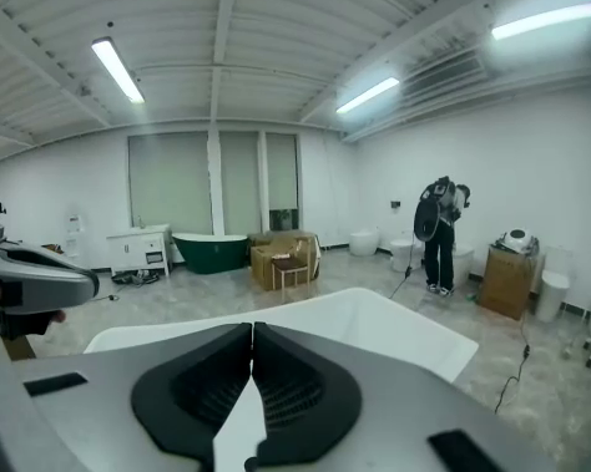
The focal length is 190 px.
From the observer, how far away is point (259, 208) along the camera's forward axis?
3.827 metres

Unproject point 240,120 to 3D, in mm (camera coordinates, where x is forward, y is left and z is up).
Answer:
(3312, 1042, 2354)

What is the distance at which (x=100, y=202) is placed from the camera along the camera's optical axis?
92.67 inches

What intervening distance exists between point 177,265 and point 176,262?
0.079 metres

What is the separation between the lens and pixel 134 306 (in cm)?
168.5

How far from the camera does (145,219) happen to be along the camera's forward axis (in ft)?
9.423

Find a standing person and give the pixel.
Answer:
(439, 233)

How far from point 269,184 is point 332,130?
204.0cm

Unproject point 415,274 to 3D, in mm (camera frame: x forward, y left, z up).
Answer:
(2897, -1969, -620)

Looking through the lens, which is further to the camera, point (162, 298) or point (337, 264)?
point (337, 264)

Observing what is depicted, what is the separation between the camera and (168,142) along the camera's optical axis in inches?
112.58

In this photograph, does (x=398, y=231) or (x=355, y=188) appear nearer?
(x=398, y=231)

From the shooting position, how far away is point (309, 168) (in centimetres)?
405.1

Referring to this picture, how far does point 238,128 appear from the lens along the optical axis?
3.332 meters

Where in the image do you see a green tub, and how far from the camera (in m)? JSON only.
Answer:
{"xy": [212, 249], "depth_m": 2.763}

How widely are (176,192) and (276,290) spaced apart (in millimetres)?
2631

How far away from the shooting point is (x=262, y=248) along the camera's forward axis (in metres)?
2.696

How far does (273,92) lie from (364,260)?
343.0 cm

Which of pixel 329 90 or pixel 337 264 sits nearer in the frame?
pixel 329 90
